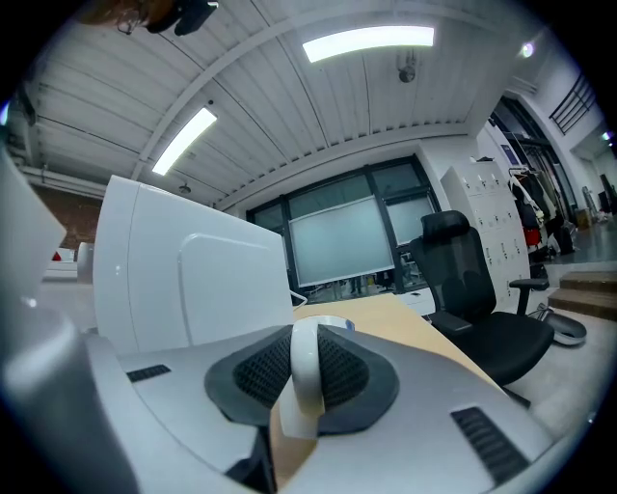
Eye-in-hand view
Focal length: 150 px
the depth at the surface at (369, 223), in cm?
Depth: 232 centimeters.
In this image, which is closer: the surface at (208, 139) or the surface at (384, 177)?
The surface at (208, 139) is nearer.
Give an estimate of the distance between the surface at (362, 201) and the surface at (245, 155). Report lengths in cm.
They're about 211 centimeters apart.
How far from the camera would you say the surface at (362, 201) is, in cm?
It's about 239 centimeters away.
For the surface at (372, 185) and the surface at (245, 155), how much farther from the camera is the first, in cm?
Approximately 30 centimeters.
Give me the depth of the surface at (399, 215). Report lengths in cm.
About 213 centimeters.
